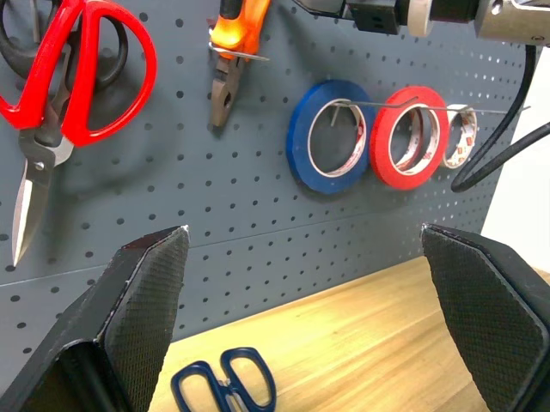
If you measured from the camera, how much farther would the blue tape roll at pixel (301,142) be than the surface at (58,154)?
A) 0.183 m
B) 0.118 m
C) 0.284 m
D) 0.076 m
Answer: B
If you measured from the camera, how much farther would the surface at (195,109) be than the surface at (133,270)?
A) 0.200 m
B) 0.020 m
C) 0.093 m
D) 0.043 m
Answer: A
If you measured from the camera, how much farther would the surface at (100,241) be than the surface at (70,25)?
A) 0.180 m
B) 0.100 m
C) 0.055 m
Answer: B
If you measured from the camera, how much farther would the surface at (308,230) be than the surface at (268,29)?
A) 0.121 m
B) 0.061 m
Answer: A
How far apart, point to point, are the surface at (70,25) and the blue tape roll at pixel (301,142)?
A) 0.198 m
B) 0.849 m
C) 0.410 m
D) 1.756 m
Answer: A
